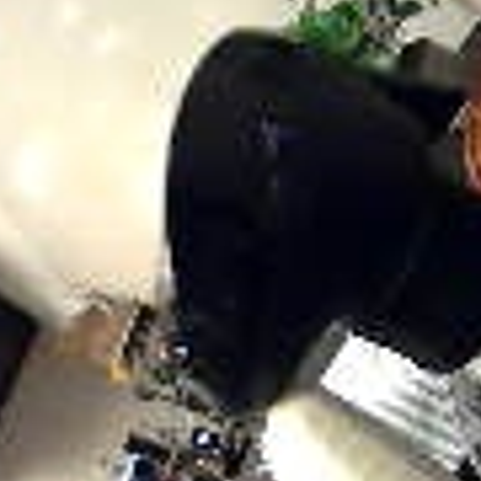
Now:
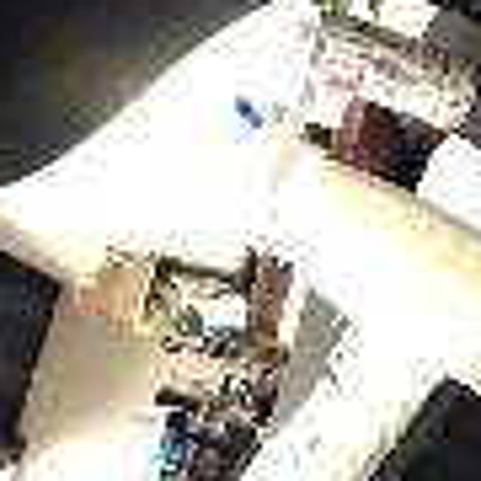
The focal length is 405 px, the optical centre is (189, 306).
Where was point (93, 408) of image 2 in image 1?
[60, 451]
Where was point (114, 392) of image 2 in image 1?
[83, 436]
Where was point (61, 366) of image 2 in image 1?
[31, 405]
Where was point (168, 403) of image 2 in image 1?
[136, 451]
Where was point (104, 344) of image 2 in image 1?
[76, 388]
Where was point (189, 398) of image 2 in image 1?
[158, 447]
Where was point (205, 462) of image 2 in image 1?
out of view
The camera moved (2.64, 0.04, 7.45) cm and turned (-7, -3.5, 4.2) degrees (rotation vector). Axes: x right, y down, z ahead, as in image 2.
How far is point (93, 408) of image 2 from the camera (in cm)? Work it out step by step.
Match in image 1: (60, 451)
Lens distortion: too large to triangulate
Depth by eye ~ 598.4 cm
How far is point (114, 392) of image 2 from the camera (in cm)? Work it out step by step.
Match in image 1: (83, 436)
Lens distortion: too large to triangulate
Depth by eye ~ 602.0 cm
